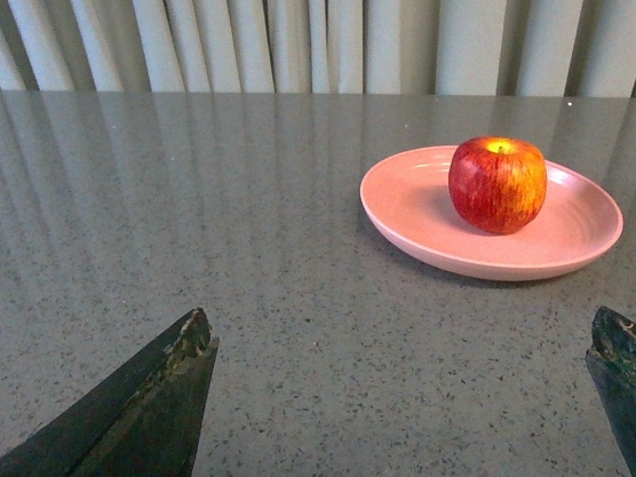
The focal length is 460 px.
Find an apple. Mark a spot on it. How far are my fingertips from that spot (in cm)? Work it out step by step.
Where the fingertips would meet: at (392, 314), depth ≈ 10.2 cm
Apple: at (498, 182), depth ≈ 30.9 cm
Forward = object depth - fingertip depth = 30.9 - 10.2 = 20.7 cm
Right of the fingertips ≈ 9.0 cm
Down from the fingertips ≈ -4.6 cm
Total distance = √(forward² + right² + down²) = √(20.7² + 9.0² + (-4.6)²) = 23.0 cm
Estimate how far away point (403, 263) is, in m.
0.32
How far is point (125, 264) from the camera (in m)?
0.32
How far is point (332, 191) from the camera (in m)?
0.42
